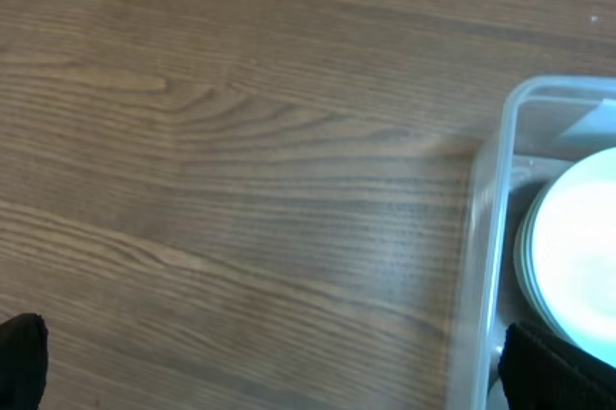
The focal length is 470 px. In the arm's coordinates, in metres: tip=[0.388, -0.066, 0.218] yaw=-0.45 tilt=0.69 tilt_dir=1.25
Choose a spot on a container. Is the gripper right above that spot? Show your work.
Container: pixel (573, 116)
Spot straight below the gripper: (313, 300)
Error right in the image ≈ 0.144 m
Error up in the image ≈ 0.098 m
Image right, in the arm's axes = (cos(yaw), sin(yaw)) = (cos(-0.45), sin(-0.45)) = (0.900, -0.435)
Image up, in the arm's axes = (-sin(yaw), cos(yaw)) = (0.435, 0.900)
Move = error right × image right + error up × image up = 0.144 × (0.900, -0.435) + 0.098 × (0.435, 0.900) = (0.172, 0.026) m
Goal = tip + move = (0.388, -0.066) + (0.172, 0.026) = (0.560, -0.040) m
Length of the move = √(0.172² + 0.026²) = 0.174 m
Lined up (within 0.02 m)? 0.174 ≥ 0.02, so no
